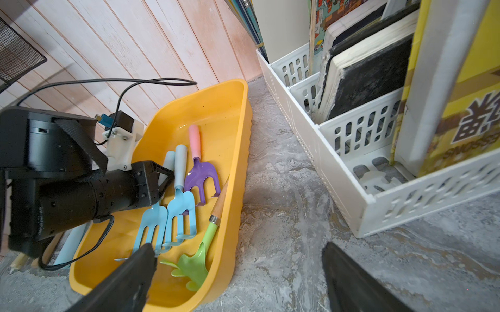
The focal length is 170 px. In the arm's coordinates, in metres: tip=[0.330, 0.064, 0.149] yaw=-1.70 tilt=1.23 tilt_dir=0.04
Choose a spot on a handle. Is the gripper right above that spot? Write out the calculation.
Handle: pixel (193, 131)
Where the gripper would land: (295, 287)
Error right in the picture ≈ -0.169 m
Error up in the picture ≈ 0.278 m
Picture right, in the arm's axes = (cos(yaw), sin(yaw)) = (cos(-1.70), sin(-1.70)) = (-0.129, -0.992)
Picture up, in the arm's axes = (-sin(yaw), cos(yaw)) = (0.992, -0.129)
Move = error right × picture right + error up × picture up = -0.169 × (-0.129, -0.992) + 0.278 × (0.992, -0.129) = (0.298, 0.132) m
Goal = tip + move = (0.330, 0.064) + (0.298, 0.132) = (0.628, 0.196) m
Distance to move = √(0.298² + 0.132²) = 0.326 m
Lined up (within 0.02 m)? 0.326 ≥ 0.02, so no
